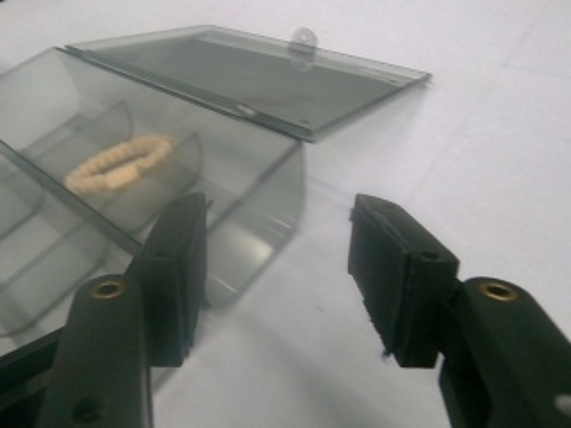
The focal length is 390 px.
What is the depth separation between the spot at pixel (325, 370) and the spot at pixel (218, 66), the farther of the two?
(a) 7.5 cm
(b) 25.8 cm
(c) 13.9 cm
=> c
Estimate, in the real 3D scene, the distance from the spot at pixel (359, 172) to the spot at pixel (557, 271).
(a) 18.4 cm
(b) 8.5 cm
=> b
What's the straight distance from the spot at pixel (307, 68) over to the spot at pixel (25, 200)?
(a) 9.9 cm
(b) 18.7 cm
(c) 5.3 cm
=> b
In the actual world, the spot at pixel (325, 370) is how far from the spot at pixel (161, 279)?
(a) 8.1 cm
(b) 17.8 cm
=> a
Could you estimate how far the spot at pixel (557, 271) is from the camera?
(a) 14.9 cm
(b) 8.0 cm
=> a
